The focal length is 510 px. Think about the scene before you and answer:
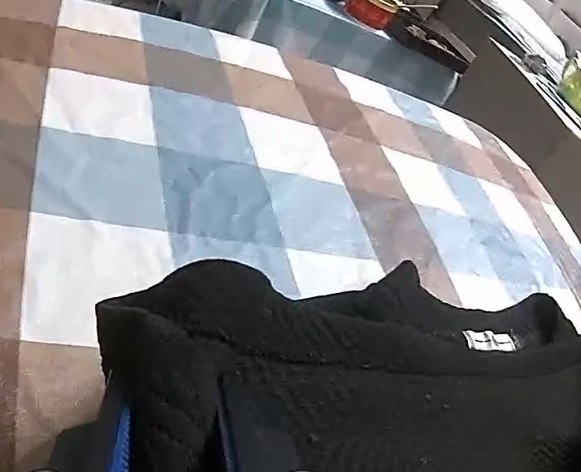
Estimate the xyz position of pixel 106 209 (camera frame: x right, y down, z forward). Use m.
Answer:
(-0.097, -0.015, 0.259)

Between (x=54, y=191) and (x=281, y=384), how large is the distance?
0.513ft

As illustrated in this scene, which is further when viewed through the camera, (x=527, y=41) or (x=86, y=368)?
(x=527, y=41)

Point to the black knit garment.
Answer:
(436, 398)

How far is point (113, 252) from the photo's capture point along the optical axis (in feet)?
0.79

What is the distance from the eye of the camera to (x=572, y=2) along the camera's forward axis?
292.2 centimetres

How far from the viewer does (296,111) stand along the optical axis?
0.44 metres

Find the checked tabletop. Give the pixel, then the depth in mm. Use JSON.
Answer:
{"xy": [23, 200], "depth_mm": 236}

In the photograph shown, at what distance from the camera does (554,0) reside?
2.87 m

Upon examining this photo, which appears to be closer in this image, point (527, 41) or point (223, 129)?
point (223, 129)

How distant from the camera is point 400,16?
1252mm

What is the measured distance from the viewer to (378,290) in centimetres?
31.1

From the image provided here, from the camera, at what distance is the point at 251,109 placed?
40.3cm

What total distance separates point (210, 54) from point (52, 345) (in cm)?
32.7

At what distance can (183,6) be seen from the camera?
1368mm

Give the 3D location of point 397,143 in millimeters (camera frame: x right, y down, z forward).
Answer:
(110, -92, 502)

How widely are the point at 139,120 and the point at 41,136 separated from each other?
7.1 cm

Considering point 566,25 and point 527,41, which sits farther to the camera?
point 566,25

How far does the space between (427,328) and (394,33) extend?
1105 mm

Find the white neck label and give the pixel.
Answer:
(491,340)
